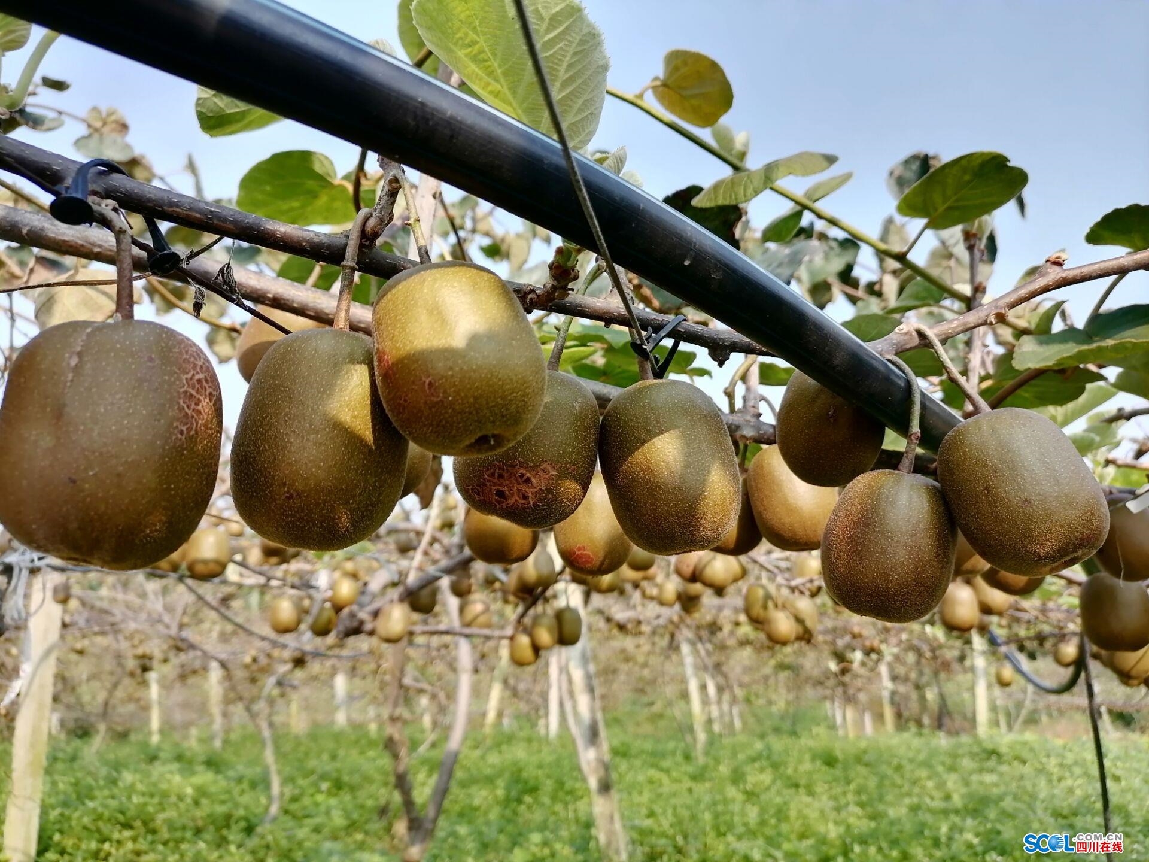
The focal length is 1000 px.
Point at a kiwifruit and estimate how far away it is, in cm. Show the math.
Pixel: (316, 444)
Edge pixels: (316, 331), (316, 549)
Apparent size = 549 - 331 = 218 px
Physical size ~ 6.8 cm
Distance = focal length * physical size / apparent size = 1000 * 6.8 / 218 = 31.2 cm
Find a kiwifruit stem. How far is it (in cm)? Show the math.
Pixel: (349, 273)
Edge pixels: (339, 328), (361, 209)
Apparent size = sqrt((361 - 339)**2 + (328 - 209)**2) = 121 px
Physical size ~ 3.9 cm
Distance = focal length * physical size / apparent size = 1000 * 3.9 / 121 = 32.2 cm
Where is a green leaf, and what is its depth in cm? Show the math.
Pixel: (762, 178)
Edge pixels: (692, 202), (835, 155)
Apparent size = sqrt((835 - 692)**2 + (202 - 155)**2) = 151 px
Physical size ~ 7.3 cm
Distance = focal length * physical size / apparent size = 1000 * 7.3 / 151 = 48.3 cm
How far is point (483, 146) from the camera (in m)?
0.279
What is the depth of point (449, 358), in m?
0.298
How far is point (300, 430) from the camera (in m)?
0.306
